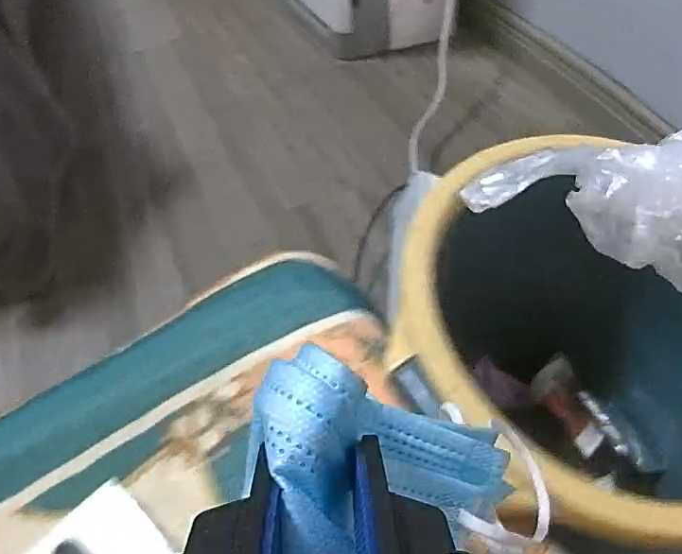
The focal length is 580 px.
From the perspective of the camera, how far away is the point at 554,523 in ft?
0.757

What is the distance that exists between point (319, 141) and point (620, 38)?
45.9 cm

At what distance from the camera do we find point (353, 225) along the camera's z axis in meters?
0.690

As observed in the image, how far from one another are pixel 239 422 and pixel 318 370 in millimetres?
164

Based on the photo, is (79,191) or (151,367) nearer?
(151,367)

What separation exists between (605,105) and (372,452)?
819 mm

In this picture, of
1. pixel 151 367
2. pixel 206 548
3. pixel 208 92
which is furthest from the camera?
pixel 208 92

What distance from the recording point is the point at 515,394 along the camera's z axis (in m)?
0.467

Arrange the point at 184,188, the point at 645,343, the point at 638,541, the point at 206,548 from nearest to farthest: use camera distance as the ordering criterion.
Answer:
the point at 206,548 → the point at 638,541 → the point at 645,343 → the point at 184,188

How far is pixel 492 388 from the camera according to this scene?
0.470m

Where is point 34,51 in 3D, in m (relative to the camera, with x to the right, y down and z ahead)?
(-0.698, -0.534, 1.141)

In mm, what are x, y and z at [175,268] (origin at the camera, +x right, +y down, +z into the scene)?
(-192, -11, 661)

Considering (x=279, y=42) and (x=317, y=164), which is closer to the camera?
(x=317, y=164)

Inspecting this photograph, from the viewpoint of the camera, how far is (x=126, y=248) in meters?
0.691

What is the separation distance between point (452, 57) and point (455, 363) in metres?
0.830

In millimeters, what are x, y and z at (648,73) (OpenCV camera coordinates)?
(418, -283, 681)

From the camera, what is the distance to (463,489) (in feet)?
0.427

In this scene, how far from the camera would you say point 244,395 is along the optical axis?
27.4cm

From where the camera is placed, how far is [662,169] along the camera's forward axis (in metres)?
0.167

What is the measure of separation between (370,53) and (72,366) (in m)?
0.702

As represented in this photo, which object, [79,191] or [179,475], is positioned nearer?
[179,475]

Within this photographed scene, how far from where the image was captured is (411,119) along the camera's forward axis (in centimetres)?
82.6

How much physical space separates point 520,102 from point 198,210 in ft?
1.677
